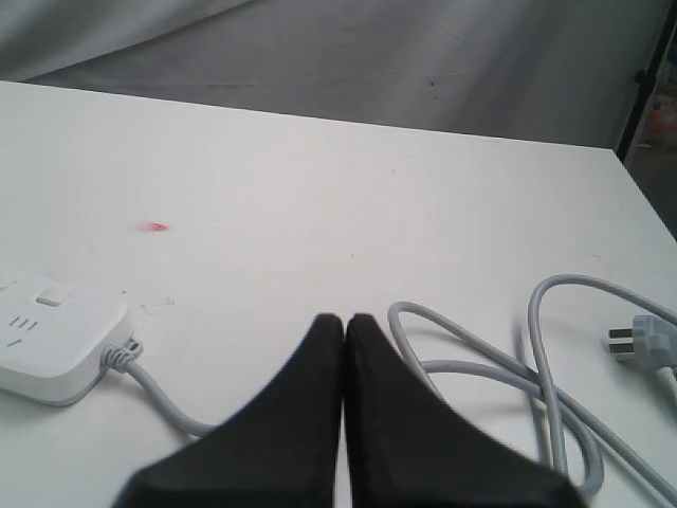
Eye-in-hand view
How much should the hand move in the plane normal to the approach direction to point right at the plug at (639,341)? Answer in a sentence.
Aligning the claw with the plug at (639,341) in gripper coordinates takes 0.204 m to the right and 0.120 m down.
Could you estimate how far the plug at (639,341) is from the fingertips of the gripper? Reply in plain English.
Straight-line range from the fingertips to the plug at (639,341): 0.313 m.
